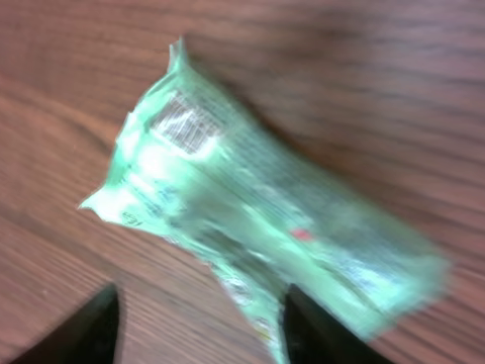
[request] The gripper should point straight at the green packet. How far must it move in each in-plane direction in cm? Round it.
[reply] You'd go 0 cm right and 2 cm up.
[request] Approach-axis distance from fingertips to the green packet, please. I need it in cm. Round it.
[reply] Around 4 cm forward.
